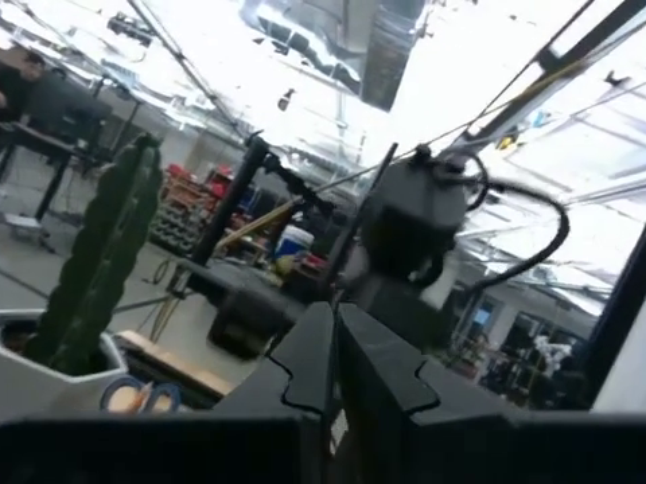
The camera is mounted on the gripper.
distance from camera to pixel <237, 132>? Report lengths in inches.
~173.4in
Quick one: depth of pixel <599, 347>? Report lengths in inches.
~23.2in
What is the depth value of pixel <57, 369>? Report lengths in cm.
~40.3cm
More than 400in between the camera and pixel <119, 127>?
No
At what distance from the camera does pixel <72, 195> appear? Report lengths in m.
~3.964m
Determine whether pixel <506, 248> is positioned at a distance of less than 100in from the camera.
No
